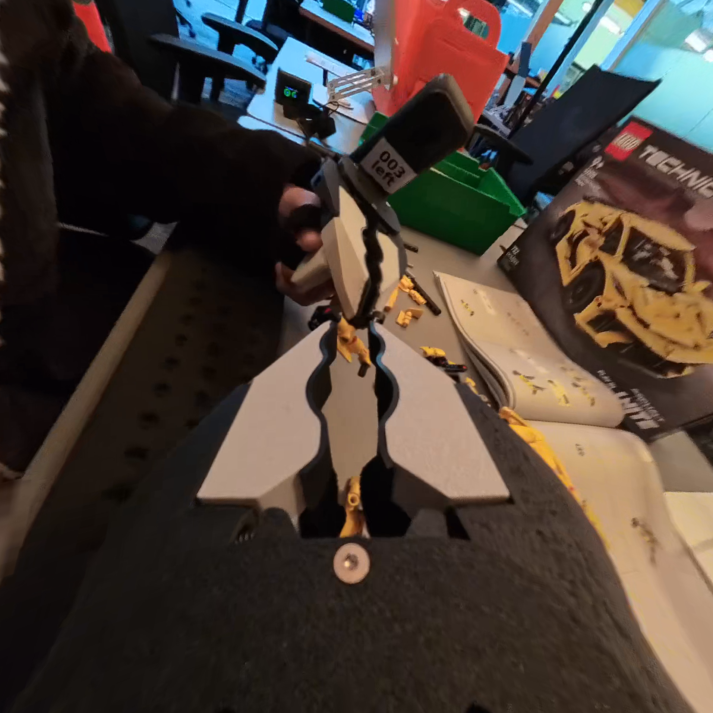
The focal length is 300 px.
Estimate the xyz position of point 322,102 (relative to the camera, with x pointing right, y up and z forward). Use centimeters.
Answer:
(-9.5, 71.4, 84.8)

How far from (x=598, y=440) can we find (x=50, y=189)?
527 mm

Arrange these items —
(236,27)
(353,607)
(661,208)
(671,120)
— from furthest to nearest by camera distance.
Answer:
(671,120) > (236,27) > (661,208) > (353,607)

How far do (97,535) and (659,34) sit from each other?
6.64 m

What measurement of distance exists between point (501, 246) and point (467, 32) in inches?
22.53

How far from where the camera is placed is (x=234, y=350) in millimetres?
235

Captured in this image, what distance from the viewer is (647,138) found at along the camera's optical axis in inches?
16.17

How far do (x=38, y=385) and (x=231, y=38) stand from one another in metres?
1.39

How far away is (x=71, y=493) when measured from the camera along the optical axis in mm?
145

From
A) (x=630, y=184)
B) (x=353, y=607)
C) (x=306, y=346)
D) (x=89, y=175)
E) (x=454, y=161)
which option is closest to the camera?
(x=353, y=607)

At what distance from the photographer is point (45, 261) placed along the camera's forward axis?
0.21 meters

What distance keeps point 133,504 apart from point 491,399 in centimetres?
35.0

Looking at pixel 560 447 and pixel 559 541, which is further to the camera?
pixel 560 447

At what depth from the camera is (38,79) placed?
0.18 metres

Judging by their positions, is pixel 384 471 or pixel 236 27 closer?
pixel 384 471

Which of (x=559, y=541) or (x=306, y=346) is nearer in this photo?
(x=559, y=541)

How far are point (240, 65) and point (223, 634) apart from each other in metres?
1.00

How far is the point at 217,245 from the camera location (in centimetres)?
29.8

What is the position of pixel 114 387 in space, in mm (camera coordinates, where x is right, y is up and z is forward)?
(-145, -19, 181)

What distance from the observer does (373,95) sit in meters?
1.14

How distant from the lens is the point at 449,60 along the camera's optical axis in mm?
791

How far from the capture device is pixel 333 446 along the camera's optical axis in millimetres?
241

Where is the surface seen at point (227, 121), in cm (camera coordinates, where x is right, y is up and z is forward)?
(-11.7, 21.4, 27.5)
